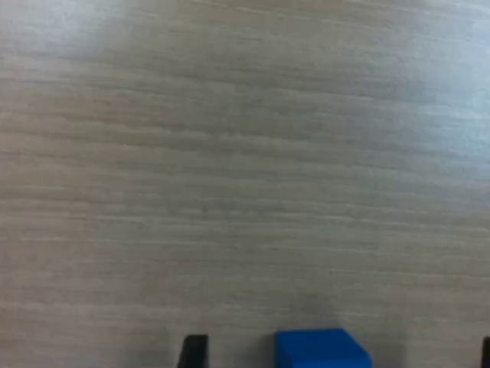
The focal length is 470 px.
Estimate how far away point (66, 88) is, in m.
0.152
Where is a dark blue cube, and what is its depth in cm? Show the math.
Pixel: (314, 348)
Edge pixels: (276, 348), (363, 348)
Size in the image = 363 − 276 = 87 px
Real size ≈ 2.9 cm
Distance from the camera = focal length × real size ÷ size in the image = 470 × 2.9 ÷ 87 = 15.7 cm
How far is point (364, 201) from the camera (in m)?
0.167
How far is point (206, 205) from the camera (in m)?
0.160
